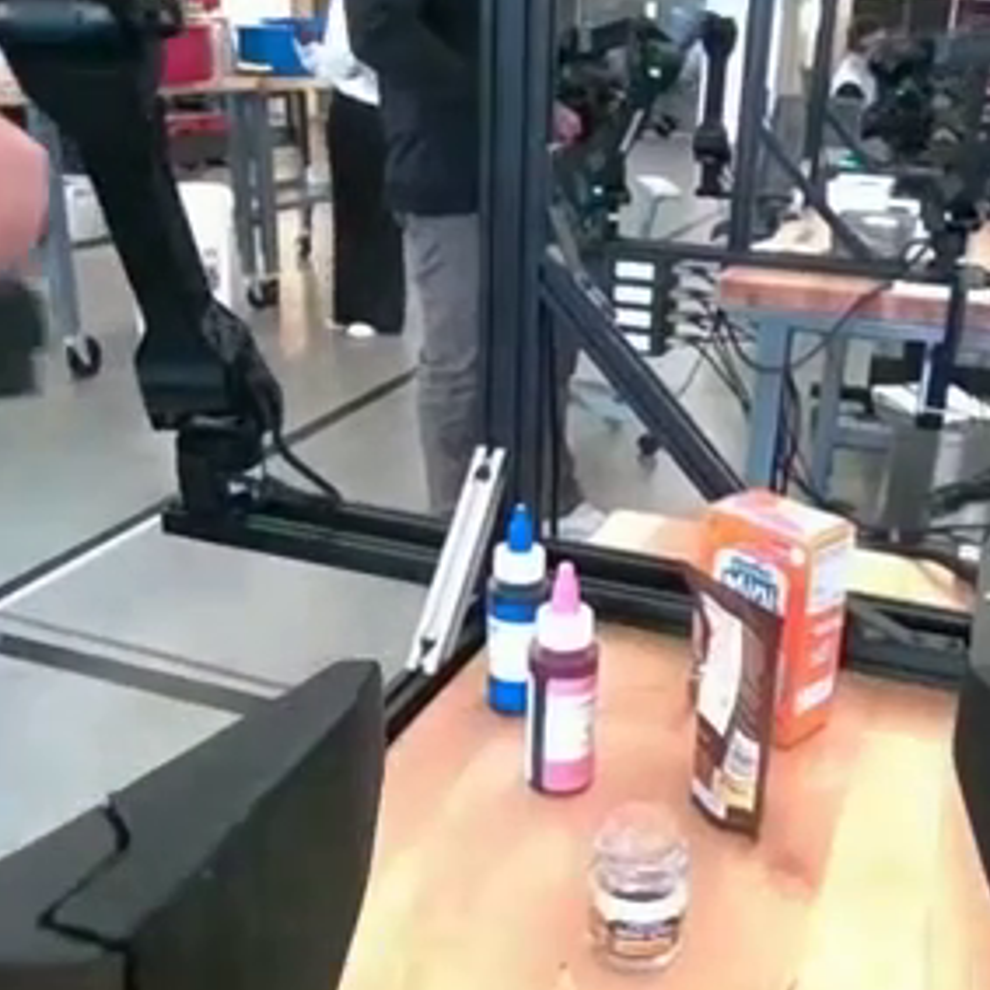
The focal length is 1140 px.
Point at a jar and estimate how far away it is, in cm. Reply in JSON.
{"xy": [638, 872], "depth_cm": 44.9}
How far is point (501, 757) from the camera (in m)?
0.604
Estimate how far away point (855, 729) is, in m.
0.639
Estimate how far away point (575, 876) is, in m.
0.520
